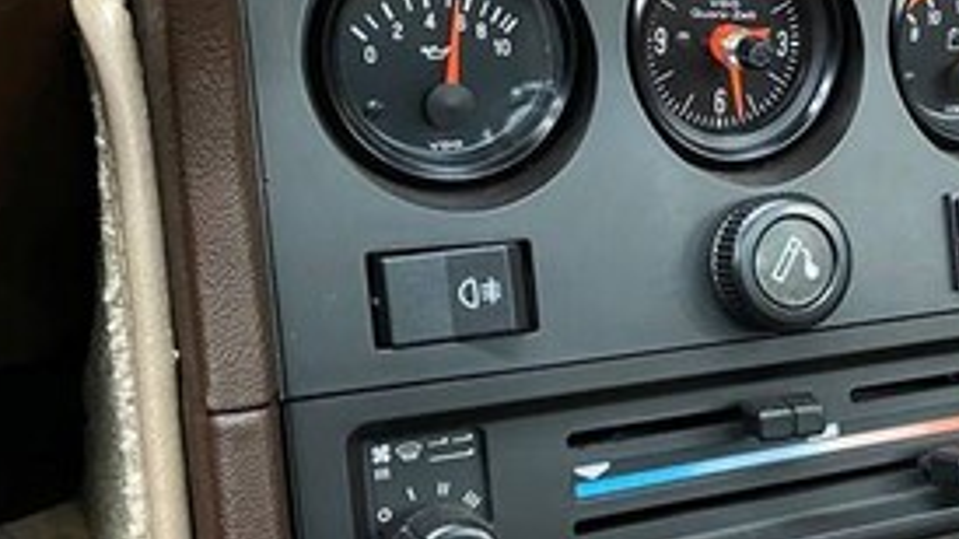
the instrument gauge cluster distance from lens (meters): 0.534
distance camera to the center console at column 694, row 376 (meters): 0.527
